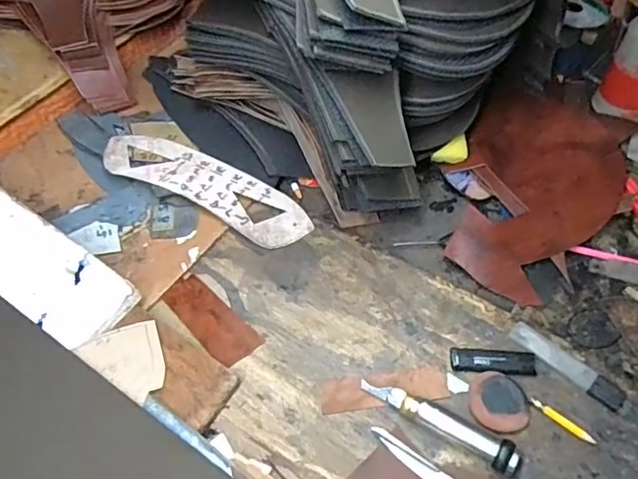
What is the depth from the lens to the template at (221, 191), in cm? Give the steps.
Edges: (109, 139), (305, 235)
True span across the line of sight ≈ 27.0 cm
Span in the image = √((305 - 109)² + (235 - 139)²) = 218 px
Focal length ≈ 530 px
Distance from the camera = focal length · true span / span in the image = 530 · 27.0 / 218 = 65.6 cm
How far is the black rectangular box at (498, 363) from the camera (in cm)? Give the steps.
Edges: (449, 359), (535, 364)
True span across the line of sight ≈ 8.4 cm
Span in the image = √((535 - 449)² + (364 - 359)²) = 86 px
Distance from the camera = focal length · true span / span in the image = 530 · 8.4 / 86 = 51.8 cm
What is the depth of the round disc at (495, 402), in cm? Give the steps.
Edges: (468, 404), (529, 404)
True span across the line of sight ≈ 5.6 cm
Span in the image = 529 - 468 = 61 px
Distance from the camera = focal length · true span / span in the image = 530 · 5.6 / 61 = 48.7 cm
